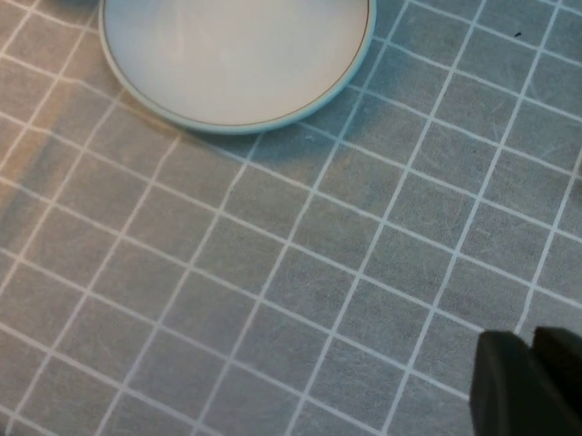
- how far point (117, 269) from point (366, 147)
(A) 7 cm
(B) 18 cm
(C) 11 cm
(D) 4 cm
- B
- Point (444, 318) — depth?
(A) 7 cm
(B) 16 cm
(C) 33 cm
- C
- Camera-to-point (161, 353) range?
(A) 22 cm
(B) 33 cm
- B
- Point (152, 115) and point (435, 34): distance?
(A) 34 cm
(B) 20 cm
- B
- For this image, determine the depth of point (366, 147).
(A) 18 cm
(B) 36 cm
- B
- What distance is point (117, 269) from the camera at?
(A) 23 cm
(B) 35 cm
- B
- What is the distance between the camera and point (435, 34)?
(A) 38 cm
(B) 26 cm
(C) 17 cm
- A
